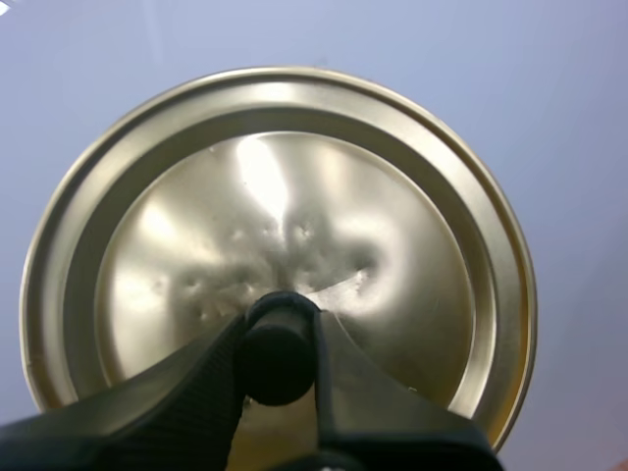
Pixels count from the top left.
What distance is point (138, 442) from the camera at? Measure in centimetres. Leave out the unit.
6.0

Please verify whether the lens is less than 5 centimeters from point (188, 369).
no

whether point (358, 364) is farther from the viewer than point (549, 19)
no

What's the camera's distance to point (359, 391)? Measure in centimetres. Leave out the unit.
7.0

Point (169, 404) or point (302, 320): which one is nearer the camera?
point (169, 404)

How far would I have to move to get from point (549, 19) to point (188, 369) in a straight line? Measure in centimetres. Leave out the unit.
29.2

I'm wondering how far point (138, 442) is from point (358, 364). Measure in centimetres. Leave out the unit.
4.5

